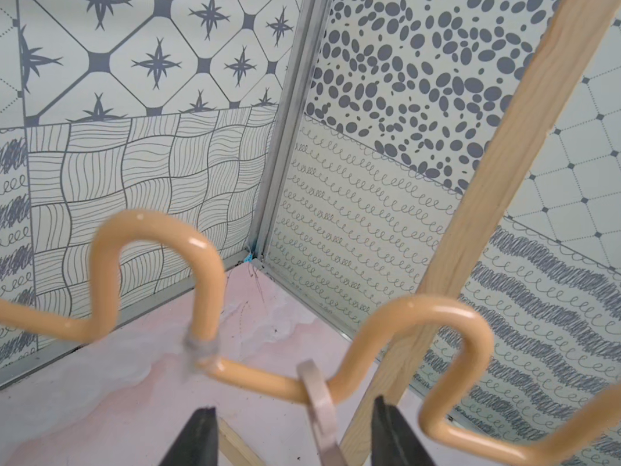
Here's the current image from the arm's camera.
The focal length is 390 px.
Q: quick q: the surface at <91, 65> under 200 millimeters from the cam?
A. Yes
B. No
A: B
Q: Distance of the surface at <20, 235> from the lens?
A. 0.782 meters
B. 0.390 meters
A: B
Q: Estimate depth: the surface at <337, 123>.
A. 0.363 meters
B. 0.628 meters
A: B
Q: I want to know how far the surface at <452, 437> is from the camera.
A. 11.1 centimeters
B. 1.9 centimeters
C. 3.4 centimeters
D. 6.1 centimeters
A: A
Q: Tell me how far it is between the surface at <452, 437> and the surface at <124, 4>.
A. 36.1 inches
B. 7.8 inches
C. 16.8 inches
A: C
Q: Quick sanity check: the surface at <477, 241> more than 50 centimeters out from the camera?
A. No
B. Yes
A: A
